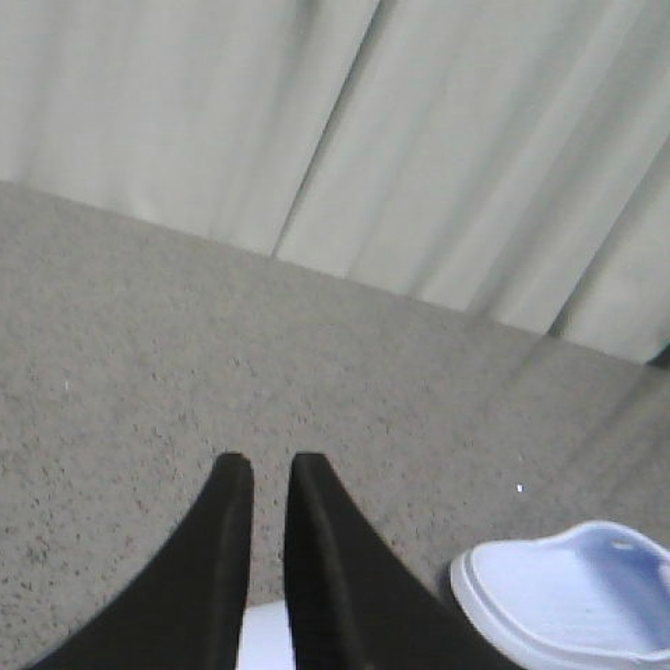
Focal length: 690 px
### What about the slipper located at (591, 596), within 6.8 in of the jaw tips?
no

